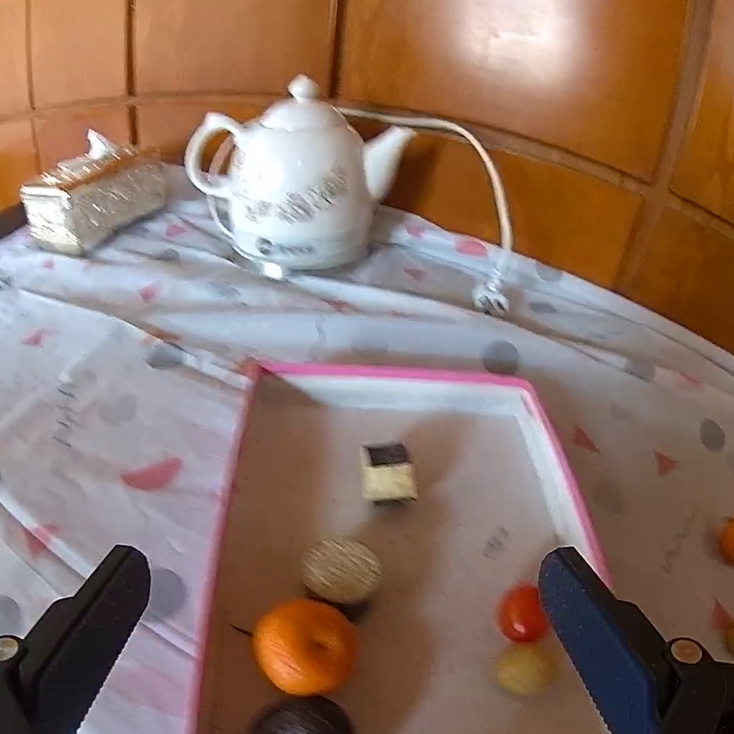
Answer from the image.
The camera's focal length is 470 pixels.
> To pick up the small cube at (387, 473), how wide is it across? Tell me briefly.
Roughly 28 millimeters.
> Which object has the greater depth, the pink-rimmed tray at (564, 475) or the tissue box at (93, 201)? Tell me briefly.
It would be the tissue box.
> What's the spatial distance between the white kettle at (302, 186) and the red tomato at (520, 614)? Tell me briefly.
I'd say 373 millimeters.
